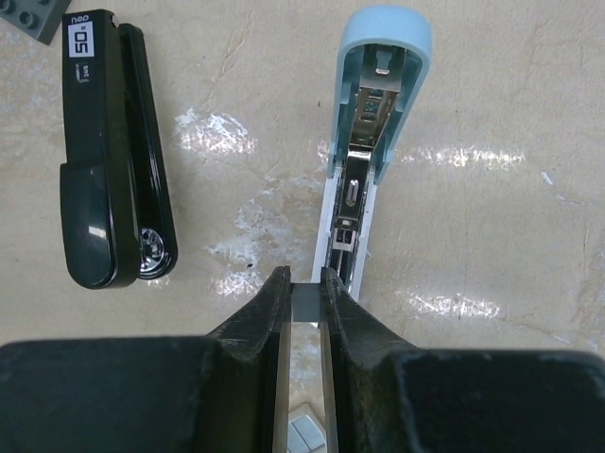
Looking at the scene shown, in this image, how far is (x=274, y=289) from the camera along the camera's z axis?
0.12 m

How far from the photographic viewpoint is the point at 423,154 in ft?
0.72

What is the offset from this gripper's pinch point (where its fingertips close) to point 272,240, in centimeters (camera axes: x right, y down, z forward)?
(-2.2, -1.3, 8.2)

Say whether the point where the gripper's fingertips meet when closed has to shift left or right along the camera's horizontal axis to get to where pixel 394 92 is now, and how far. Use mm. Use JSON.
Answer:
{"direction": "right", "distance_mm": 29}

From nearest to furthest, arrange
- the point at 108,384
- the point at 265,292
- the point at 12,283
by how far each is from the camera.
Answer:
the point at 108,384 < the point at 265,292 < the point at 12,283

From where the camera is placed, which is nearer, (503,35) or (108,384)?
(108,384)

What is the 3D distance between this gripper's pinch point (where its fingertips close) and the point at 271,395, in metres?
0.08

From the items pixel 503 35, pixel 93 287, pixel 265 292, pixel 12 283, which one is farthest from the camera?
pixel 12 283

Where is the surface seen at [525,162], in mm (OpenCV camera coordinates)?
(125, -41, 215)

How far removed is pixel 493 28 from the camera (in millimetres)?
207

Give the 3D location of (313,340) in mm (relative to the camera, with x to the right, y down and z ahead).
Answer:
(2, 69, 238)

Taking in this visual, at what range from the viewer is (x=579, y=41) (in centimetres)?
20.4

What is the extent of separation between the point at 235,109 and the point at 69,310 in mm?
174

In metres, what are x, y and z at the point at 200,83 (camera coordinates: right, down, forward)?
(-0.066, -0.090, 0.222)

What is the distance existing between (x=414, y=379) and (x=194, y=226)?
218 millimetres

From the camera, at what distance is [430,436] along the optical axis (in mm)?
29

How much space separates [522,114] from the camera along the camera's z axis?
211 mm

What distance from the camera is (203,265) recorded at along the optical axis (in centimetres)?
23.6

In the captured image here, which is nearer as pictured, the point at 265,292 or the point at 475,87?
the point at 265,292

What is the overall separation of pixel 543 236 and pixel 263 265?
17.0 cm

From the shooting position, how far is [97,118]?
0.18 metres

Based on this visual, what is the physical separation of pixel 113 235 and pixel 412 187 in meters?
0.16

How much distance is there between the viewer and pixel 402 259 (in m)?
0.23

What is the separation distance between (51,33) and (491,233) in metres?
0.29

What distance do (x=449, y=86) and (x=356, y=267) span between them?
4.61 inches

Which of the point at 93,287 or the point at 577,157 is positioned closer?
the point at 93,287

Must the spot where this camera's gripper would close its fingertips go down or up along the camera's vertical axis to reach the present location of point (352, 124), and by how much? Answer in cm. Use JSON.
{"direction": "up", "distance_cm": 6.1}
